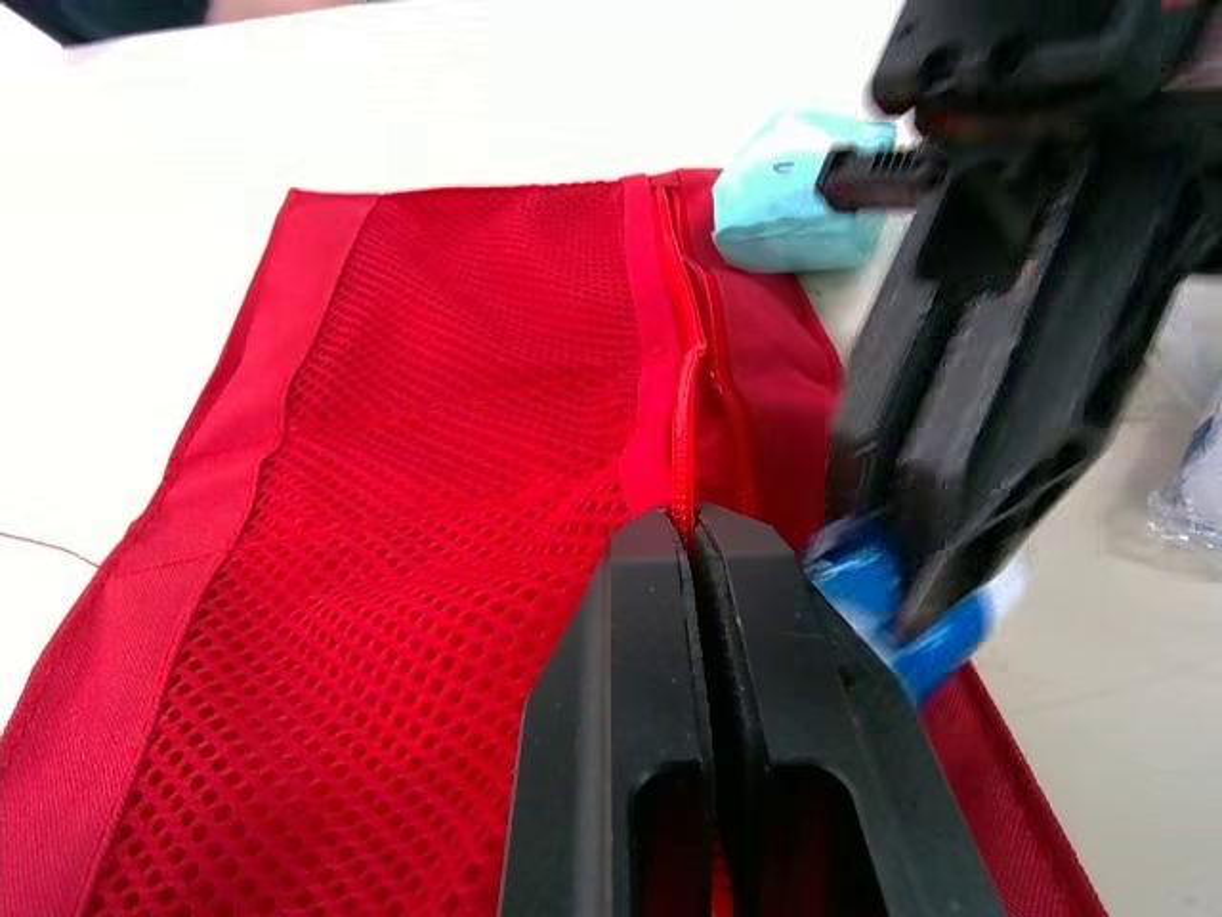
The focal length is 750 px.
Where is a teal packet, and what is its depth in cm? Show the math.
Location: (774, 228)
Opposite edges: (788, 273), (811, 112)
Span in pixels = sqrt((811 - 788)^2 + (273 - 112)^2) = 163 px
Actual span: about 4.5 cm
Depth = focal length * actual span / span in pixels = 750 * 4.5 / 163 = 20.7 cm
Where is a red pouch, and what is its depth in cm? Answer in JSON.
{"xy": [264, 725], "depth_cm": 12.6}
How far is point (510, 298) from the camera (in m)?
0.22
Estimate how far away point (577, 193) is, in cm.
25.4
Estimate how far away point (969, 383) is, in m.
0.10
